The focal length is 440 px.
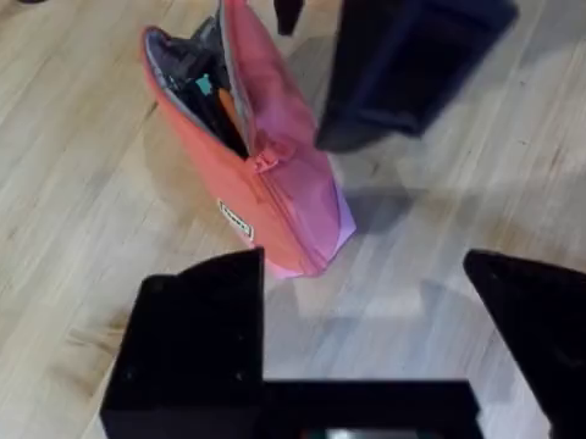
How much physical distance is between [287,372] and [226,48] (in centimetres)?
24.5

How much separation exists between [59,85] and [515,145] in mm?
423

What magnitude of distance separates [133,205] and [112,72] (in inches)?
5.69

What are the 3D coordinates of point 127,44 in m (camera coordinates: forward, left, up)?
(0.438, 0.166, 0.175)

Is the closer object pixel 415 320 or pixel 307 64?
pixel 415 320

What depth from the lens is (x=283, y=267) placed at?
1.090 ft

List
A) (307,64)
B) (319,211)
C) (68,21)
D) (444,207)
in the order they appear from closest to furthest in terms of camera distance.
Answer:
(319,211) < (444,207) < (307,64) < (68,21)

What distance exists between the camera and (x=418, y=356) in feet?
1.08

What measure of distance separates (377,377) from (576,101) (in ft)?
0.91

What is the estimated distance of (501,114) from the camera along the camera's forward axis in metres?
0.38

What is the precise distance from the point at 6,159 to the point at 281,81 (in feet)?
0.91

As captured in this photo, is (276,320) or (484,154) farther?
(484,154)

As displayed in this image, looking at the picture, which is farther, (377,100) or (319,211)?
(319,211)

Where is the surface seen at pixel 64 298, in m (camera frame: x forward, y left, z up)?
(0.363, 0.193, -0.066)

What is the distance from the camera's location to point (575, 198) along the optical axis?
1.174ft

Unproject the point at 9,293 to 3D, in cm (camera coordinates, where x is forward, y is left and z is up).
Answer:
(36.7, 24.4, -6.4)

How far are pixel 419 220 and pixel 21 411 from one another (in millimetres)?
350

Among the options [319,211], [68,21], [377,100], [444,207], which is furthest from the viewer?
[68,21]

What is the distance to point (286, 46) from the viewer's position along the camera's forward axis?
1.381ft

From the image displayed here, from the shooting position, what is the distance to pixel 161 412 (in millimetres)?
97

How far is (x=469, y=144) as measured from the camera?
37.8 cm

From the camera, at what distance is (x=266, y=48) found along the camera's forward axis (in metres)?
0.33

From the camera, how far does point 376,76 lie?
0.14 meters
